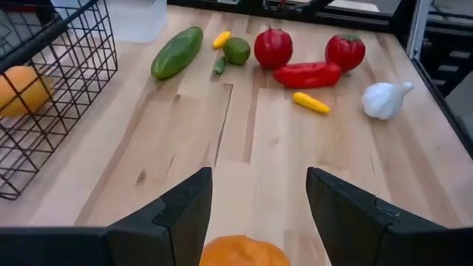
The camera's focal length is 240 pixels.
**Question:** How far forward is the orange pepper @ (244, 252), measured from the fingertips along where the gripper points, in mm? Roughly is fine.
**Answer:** 54 mm.

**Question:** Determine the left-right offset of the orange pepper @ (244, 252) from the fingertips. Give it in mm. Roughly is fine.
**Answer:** Left: 6 mm.

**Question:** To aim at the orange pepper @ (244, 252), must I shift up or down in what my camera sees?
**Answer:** Down.

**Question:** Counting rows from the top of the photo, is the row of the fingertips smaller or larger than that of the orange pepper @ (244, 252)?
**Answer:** Smaller.

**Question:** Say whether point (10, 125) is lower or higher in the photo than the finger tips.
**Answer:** Higher.

